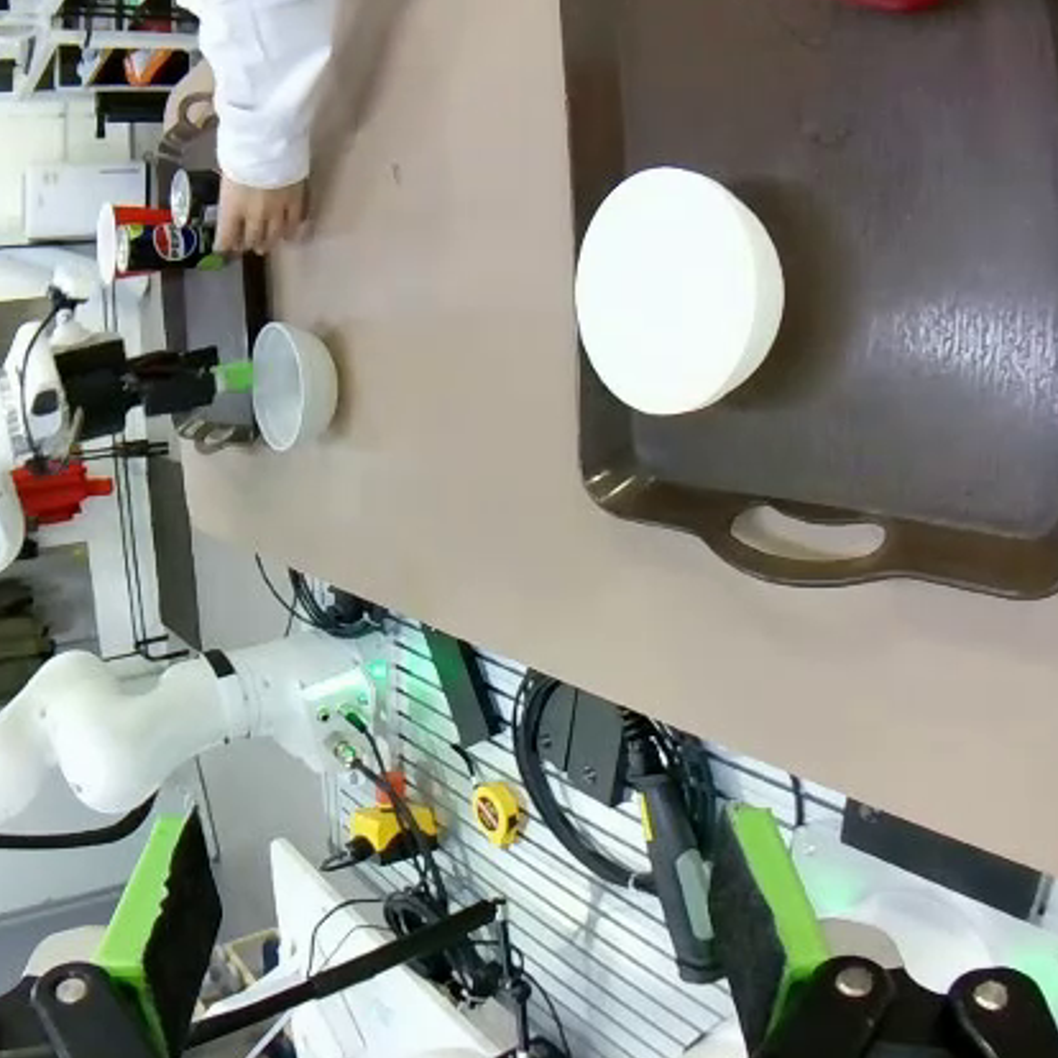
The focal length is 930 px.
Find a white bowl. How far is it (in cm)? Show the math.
Position in the image: (297, 389)
Edge pixels: (291, 324), (298, 444)
Size in pixels = √((298 - 291)² + (444 - 324)²) = 120 px
Physical size ≈ 10.2 cm
Depth = focal length · physical size / size in pixels = 930 · 10.2 / 120 = 79.0 cm
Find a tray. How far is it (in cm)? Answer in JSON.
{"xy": [905, 149], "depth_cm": 32.9}
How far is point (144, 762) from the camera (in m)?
0.959
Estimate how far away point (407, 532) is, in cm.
74.3
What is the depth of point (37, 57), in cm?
260.1
